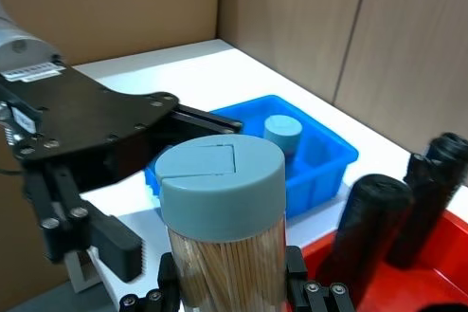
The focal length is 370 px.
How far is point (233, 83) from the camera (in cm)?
75.0
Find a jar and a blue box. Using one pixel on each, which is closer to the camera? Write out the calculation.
Jar: pixel (221, 181), depth ≈ 12.0 cm
Blue box: pixel (314, 189), depth ≈ 45.8 cm
Depths: 12.0 < 45.8
Closer to the camera: jar
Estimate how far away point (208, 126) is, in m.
0.20
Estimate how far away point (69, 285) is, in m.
1.05
